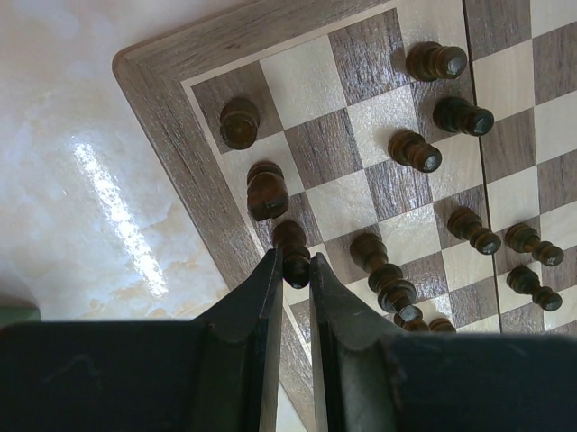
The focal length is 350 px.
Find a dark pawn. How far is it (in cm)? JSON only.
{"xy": [455, 114], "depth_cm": 14.8}
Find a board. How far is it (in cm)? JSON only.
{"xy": [321, 71], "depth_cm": 14.8}
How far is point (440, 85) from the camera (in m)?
0.157
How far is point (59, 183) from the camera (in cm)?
17.8
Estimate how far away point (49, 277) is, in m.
0.198
